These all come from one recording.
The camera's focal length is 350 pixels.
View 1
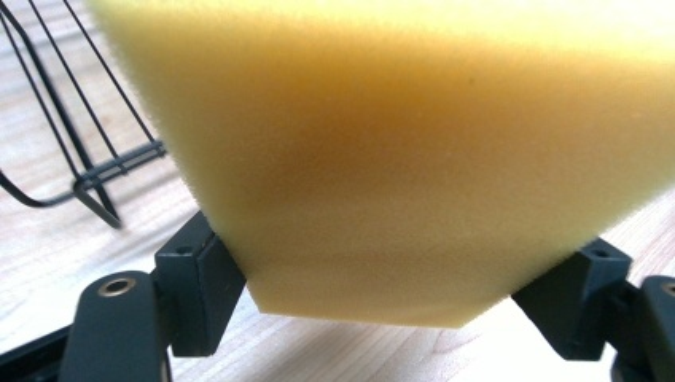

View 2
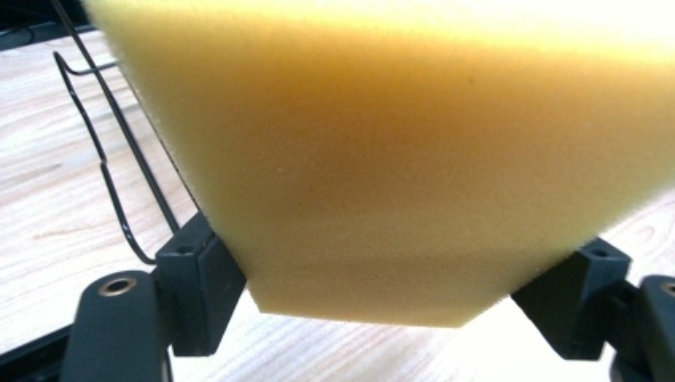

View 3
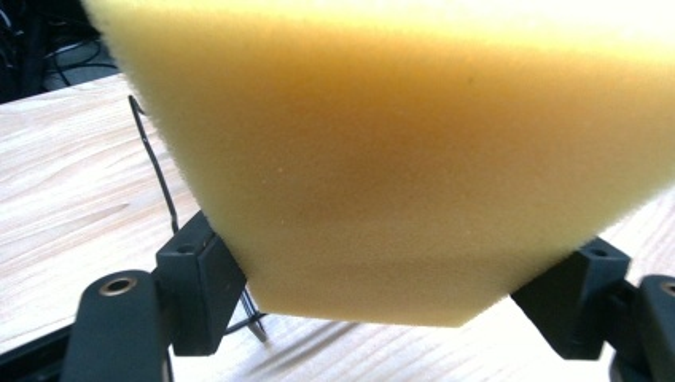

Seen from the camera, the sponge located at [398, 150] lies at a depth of 3.7 cm.
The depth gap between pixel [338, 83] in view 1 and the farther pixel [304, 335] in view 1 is 13.0 cm.
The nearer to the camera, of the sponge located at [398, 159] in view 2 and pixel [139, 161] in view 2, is the sponge located at [398, 159] in view 2.
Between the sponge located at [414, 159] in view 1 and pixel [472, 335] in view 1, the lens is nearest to the sponge located at [414, 159] in view 1.
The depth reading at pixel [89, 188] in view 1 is 15.1 cm.
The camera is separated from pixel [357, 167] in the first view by 4.0 cm.
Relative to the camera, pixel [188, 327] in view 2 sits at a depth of 7.0 cm.
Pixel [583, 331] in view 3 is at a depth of 6.9 cm.
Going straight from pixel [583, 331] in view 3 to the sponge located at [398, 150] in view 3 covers 6.2 cm.
